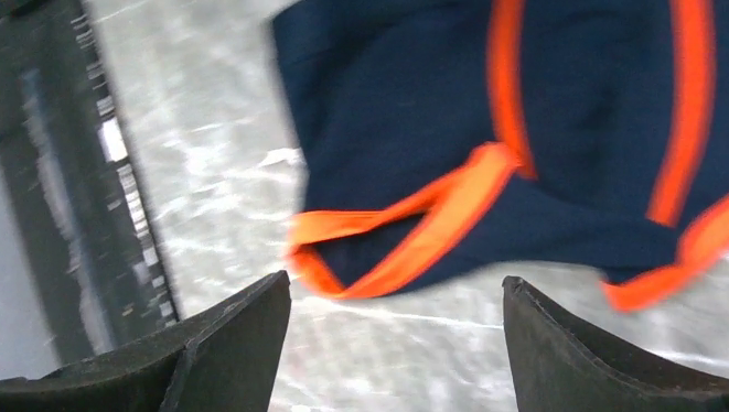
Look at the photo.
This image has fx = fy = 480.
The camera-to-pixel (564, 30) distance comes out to ten inches.
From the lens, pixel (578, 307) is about eleven inches away.
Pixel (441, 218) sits ten inches from the camera.
